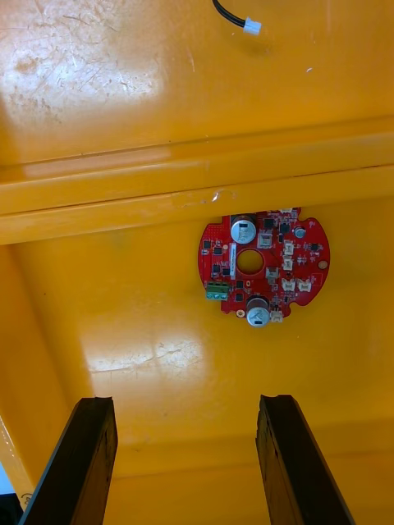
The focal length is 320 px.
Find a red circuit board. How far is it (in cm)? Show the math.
Location: (309, 261)
Edge pixels: (200, 273), (329, 260)
Apparent size = sqrt((329 - 200)^2 + (273 - 260)^2) = 130 px
Real size ≈ 9.1 cm
Depth = focal length * real size / apparent size = 320 * 9.1 / 130 = 22.4 cm
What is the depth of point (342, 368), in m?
0.275
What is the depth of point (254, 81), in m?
0.197
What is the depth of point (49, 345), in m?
0.266
